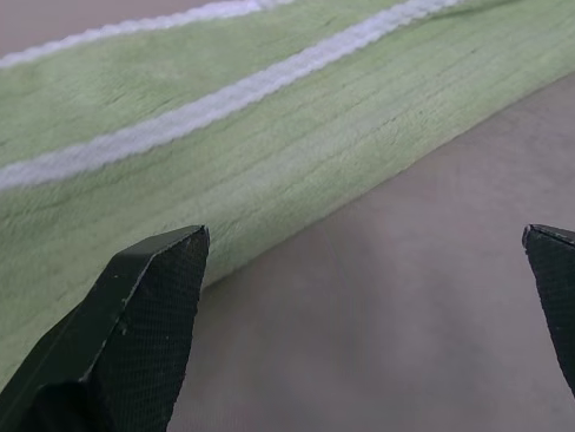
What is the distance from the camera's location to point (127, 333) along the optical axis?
0.067 metres

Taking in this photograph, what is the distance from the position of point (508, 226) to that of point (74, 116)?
170mm

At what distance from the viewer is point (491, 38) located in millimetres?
220

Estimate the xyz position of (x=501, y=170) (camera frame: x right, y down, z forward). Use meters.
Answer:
(0.094, -0.020, 0.198)

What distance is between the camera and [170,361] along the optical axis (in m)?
0.082

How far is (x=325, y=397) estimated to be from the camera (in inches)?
5.63

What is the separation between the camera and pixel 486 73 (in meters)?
0.212

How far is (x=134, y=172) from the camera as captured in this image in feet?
0.534

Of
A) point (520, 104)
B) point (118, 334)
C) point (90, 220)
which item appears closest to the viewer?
point (118, 334)

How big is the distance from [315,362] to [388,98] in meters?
0.114

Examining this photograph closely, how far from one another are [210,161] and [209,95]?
30mm

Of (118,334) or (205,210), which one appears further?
(205,210)

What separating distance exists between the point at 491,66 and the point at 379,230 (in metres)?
0.106

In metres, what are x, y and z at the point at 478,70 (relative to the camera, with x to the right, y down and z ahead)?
(0.091, -0.069, 0.212)

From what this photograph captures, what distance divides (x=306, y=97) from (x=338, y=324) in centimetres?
9.3

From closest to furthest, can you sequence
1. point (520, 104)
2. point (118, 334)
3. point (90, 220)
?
point (118, 334), point (90, 220), point (520, 104)

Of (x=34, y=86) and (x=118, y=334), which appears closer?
(x=118, y=334)

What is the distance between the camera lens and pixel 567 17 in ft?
0.761

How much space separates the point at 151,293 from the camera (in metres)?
0.075

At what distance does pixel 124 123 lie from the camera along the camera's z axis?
0.169 m

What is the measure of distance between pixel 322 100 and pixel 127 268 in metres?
0.135

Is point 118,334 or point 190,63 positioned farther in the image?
point 190,63

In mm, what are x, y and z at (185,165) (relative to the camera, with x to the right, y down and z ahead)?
(-36, -18, 169)
